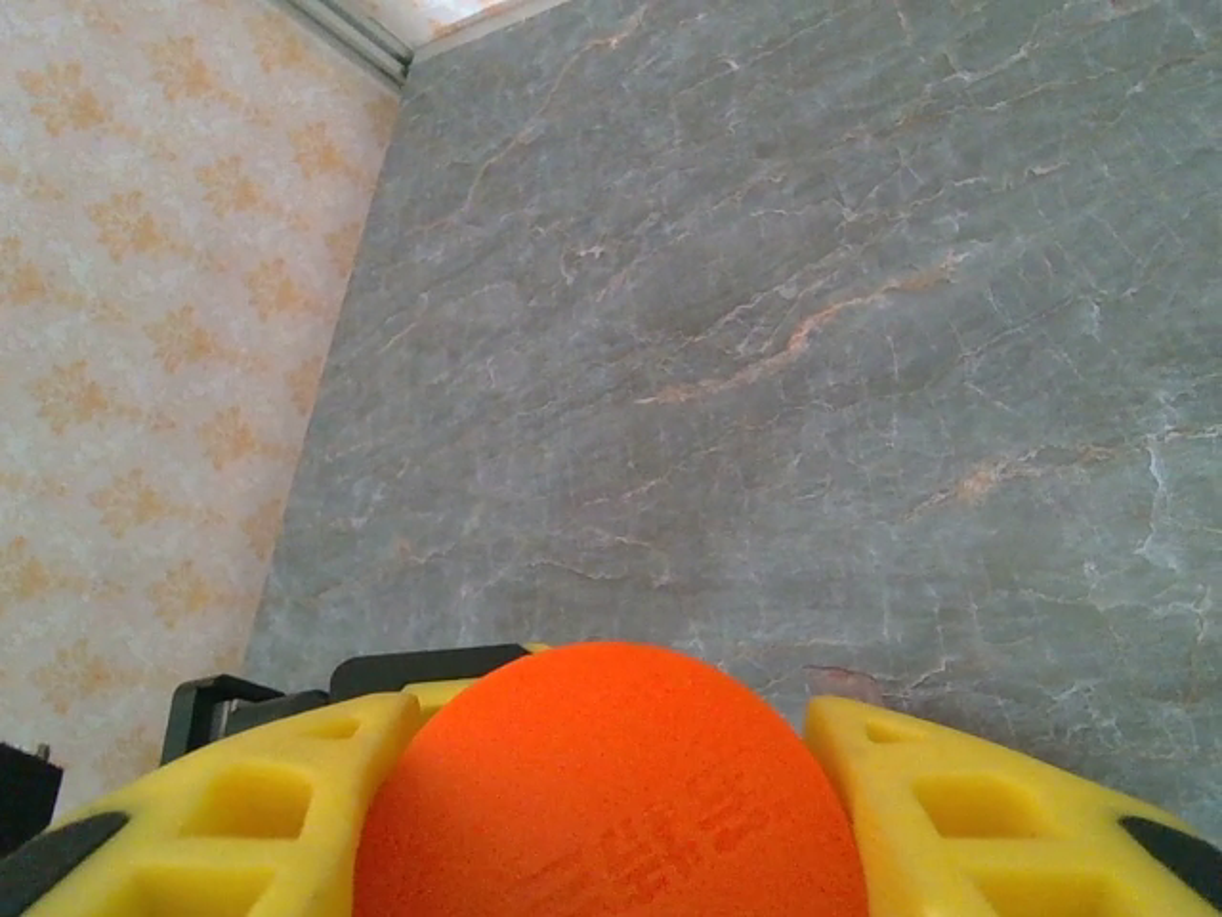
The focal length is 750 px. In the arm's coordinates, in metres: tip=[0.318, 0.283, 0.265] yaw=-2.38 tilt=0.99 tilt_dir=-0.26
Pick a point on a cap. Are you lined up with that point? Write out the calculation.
Cap: at (604, 824)
Going straight down, the gripper lands at: (621, 733)
Offset right in the image ≈ 0.013 m, ignoring height (the point only appears left of the landing spot because of the viewpoint)
Offset up in the image ≈ -0.008 m
Image right, in the arm's axes = (cos(yaw), sin(yaw)) = (cos(-2.38), sin(-2.38)) = (-0.724, -0.690)
Image up, in the arm's axes = (-sin(yaw), cos(yaw)) = (0.690, -0.724)
Move = offset right × image right + offset up × image up = 0.013 × (-0.724, -0.690) + (-0.008) × (0.690, -0.724) = (-0.015, -0.003) m
Target = tip + move = (0.318, 0.283) + (-0.015, -0.003) = (0.303, 0.280) m
Length of the move = √((-0.015)² + (-0.003)²) = 0.015 m
Lined up (within 0.02 m)? 0.015 < 0.02, so yes
